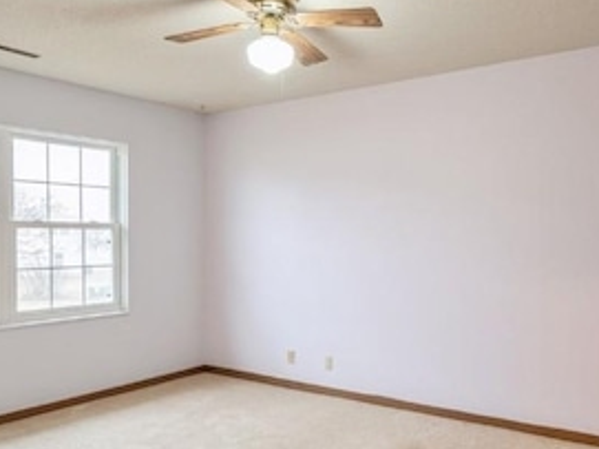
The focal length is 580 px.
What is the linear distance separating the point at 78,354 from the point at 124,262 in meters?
0.83

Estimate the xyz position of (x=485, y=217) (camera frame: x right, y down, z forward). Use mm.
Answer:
(1305, -44, 3841)

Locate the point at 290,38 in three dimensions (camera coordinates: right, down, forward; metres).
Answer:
(-0.02, -0.86, 2.73)

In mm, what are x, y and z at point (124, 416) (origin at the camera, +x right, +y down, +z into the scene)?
(-1201, 1379, 4307)

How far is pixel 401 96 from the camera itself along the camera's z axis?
14.2ft

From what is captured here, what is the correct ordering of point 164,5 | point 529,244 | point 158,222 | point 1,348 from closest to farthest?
point 164,5 < point 529,244 < point 1,348 < point 158,222

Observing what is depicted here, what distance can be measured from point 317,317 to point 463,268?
1.39 m

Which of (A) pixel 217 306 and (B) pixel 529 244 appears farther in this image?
(A) pixel 217 306

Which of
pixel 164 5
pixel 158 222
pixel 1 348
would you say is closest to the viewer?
pixel 164 5

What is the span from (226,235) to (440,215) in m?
2.21

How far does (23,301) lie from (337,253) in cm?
234

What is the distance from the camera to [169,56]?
12.8 feet

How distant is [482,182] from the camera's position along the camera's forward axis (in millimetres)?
3857

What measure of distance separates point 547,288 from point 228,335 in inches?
118

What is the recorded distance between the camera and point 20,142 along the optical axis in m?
4.59

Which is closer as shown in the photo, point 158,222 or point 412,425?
point 412,425

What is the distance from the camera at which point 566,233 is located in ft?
11.4

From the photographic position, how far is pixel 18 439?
155 inches

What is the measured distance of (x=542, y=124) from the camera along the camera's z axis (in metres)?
3.58

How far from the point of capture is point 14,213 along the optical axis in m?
4.53

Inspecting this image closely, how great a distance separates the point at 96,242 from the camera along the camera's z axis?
5023 millimetres

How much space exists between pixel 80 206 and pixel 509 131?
11.2 ft

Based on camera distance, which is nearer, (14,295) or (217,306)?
(14,295)
